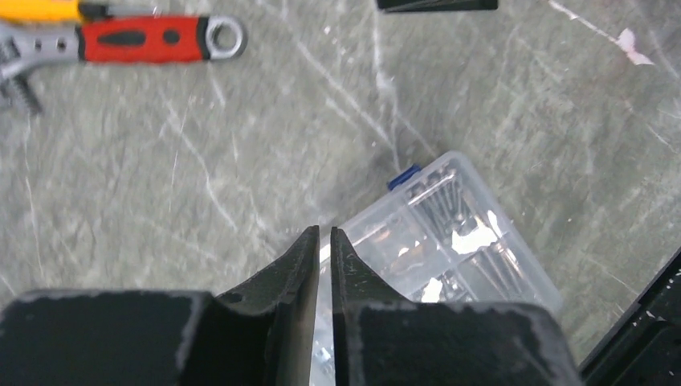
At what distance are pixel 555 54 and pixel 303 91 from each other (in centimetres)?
19.2

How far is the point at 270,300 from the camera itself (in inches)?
2.95

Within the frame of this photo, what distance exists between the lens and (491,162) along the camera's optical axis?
271mm

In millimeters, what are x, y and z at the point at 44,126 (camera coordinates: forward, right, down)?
(301, -259, -60)

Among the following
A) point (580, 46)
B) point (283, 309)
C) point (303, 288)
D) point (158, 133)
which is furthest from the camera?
point (158, 133)

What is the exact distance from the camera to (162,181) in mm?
298

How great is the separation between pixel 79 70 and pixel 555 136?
1.288 feet

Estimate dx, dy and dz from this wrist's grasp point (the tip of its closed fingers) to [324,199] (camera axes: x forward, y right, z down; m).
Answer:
(0.138, -0.006, -0.014)

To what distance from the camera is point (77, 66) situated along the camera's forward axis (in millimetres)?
291

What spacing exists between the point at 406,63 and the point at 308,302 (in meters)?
0.214

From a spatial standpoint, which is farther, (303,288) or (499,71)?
(499,71)

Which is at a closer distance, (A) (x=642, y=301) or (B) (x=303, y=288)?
(B) (x=303, y=288)

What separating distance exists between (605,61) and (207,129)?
0.313 meters

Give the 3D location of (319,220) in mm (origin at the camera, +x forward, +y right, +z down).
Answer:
(290, -17, 21)

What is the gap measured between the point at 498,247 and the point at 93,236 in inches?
13.67

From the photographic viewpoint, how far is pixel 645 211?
265mm

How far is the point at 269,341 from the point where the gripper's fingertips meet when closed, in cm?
9.4

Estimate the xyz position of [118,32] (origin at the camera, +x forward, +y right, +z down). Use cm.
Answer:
(26.9, -17.3, -12.7)

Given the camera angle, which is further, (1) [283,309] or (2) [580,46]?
(2) [580,46]

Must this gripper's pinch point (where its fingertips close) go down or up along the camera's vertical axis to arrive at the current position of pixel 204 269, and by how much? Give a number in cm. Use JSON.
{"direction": "down", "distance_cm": 4.9}

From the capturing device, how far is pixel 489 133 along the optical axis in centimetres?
26.8

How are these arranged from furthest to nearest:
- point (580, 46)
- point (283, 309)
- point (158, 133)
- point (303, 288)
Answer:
point (158, 133), point (580, 46), point (303, 288), point (283, 309)

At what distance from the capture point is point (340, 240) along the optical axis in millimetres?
123

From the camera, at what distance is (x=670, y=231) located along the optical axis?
0.871ft

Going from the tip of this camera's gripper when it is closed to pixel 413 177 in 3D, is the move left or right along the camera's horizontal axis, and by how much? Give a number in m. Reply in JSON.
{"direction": "right", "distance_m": 0.057}

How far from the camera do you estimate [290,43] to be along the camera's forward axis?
0.897 ft

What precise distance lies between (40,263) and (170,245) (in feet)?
0.432
